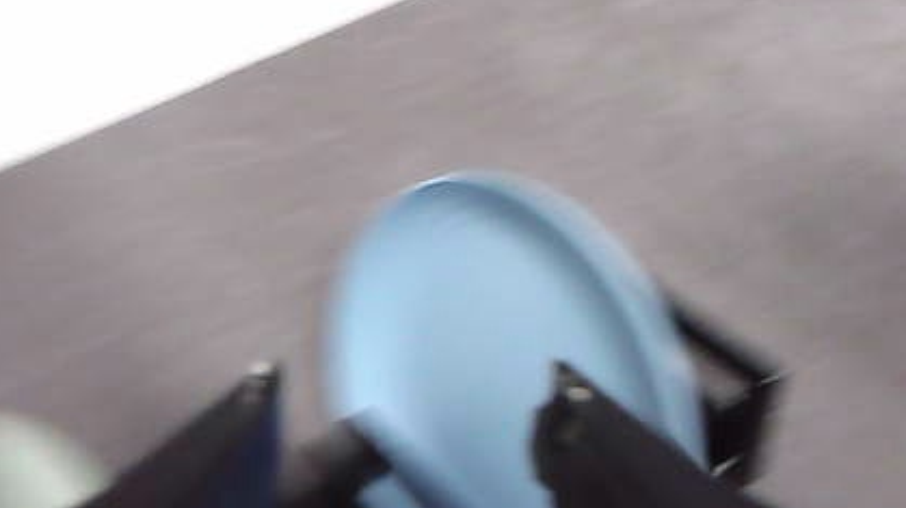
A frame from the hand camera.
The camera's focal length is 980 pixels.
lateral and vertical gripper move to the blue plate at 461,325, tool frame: right: 2.2 centimeters, down: 14.6 centimeters
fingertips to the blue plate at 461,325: 33.0 centimeters
